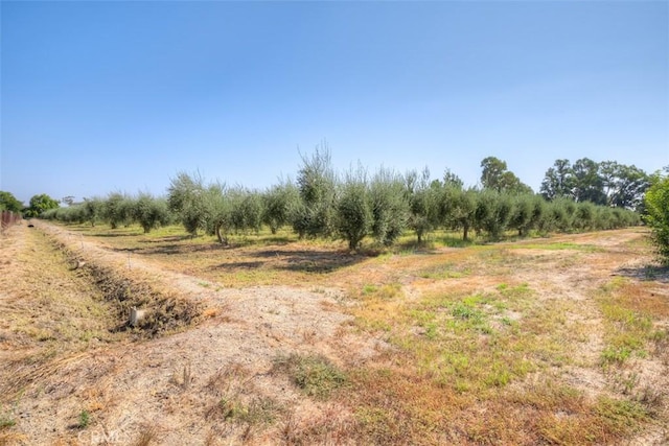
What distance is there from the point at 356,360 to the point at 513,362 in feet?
8.73

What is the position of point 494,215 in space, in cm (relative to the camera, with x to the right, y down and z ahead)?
(1416, -65, 2734)

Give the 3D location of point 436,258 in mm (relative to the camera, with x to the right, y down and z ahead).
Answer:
(5683, 1982, 17281)

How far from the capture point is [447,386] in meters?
4.62

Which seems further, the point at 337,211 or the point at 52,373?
the point at 337,211

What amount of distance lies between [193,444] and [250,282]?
25.4 feet

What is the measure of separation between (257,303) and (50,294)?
7.76 meters

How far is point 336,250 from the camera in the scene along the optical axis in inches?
840

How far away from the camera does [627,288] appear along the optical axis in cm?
944

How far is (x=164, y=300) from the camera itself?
9062mm

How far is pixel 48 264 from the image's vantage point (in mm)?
15781

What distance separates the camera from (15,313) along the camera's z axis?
8.31 m

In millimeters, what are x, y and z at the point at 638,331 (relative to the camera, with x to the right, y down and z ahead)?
(6186, 2214, 6312)

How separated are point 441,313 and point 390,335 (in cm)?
201

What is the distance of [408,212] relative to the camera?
64.5 feet

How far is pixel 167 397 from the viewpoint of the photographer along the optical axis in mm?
4406

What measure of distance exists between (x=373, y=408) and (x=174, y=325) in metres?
5.53

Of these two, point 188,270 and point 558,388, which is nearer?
point 558,388

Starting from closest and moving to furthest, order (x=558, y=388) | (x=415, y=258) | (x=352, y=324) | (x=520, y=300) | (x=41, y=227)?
(x=558, y=388), (x=352, y=324), (x=520, y=300), (x=415, y=258), (x=41, y=227)

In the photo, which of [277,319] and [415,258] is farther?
[415,258]

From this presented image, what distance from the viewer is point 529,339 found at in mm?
6141

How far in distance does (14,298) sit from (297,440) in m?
11.1

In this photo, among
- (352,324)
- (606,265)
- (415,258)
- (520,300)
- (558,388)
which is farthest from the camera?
(415,258)
